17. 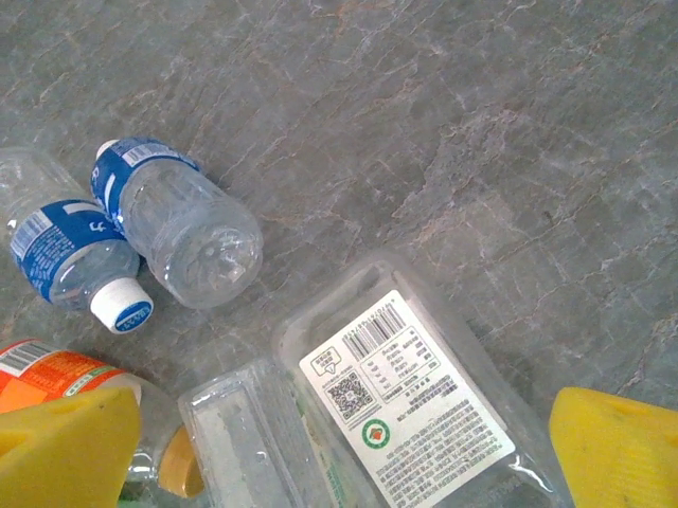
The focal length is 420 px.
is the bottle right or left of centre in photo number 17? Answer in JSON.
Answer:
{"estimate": "left"}
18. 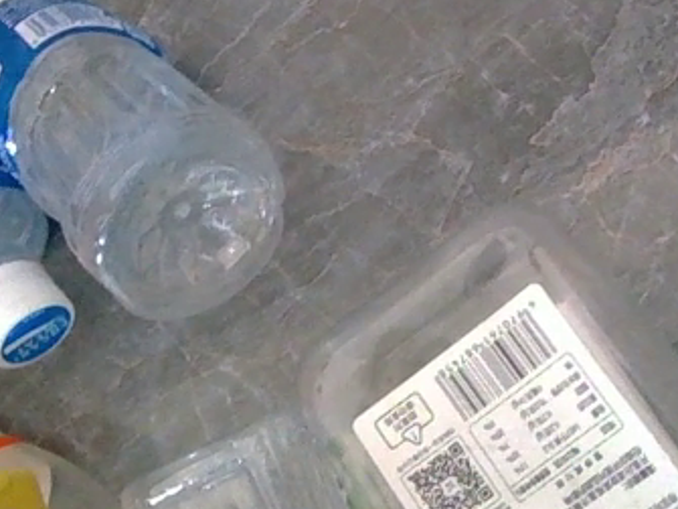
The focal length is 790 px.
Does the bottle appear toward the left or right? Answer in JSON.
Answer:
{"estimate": "left"}
